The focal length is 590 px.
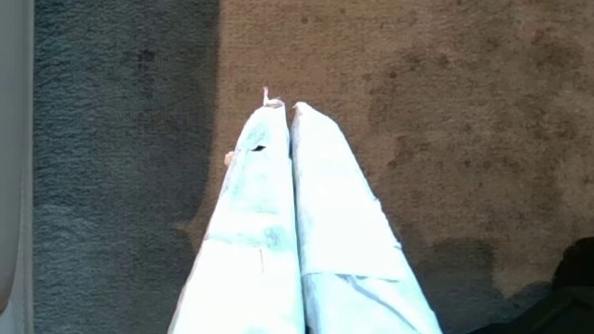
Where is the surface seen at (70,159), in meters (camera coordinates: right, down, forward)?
(-0.227, -0.007, 0.564)

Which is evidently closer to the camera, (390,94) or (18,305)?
(18,305)

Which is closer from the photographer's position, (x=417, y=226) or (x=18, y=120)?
(x=18, y=120)

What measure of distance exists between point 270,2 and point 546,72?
274mm

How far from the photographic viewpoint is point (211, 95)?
22.30 inches

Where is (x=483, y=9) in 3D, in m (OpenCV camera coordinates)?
(0.176, -0.150, 0.574)

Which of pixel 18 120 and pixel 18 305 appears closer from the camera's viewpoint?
pixel 18 120

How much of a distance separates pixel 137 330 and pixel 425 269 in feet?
0.985

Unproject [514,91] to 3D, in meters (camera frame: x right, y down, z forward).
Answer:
(0.207, -0.073, 0.588)

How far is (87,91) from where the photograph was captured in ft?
1.827

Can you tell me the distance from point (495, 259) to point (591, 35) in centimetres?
23.5

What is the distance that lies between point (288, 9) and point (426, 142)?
187 mm

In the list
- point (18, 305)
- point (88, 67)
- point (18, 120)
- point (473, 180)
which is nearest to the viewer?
point (18, 120)

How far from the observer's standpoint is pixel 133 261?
58.3 cm

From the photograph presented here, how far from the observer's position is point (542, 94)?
59.0 cm

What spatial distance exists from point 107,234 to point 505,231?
0.399 m

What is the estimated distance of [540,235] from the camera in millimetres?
611

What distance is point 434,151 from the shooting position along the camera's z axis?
0.591m

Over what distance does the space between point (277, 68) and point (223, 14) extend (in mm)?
74

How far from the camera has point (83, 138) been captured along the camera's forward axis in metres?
0.562

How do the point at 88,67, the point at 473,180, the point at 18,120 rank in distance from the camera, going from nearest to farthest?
the point at 18,120 → the point at 88,67 → the point at 473,180

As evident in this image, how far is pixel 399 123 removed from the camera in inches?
22.99

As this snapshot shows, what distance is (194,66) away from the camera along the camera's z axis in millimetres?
561
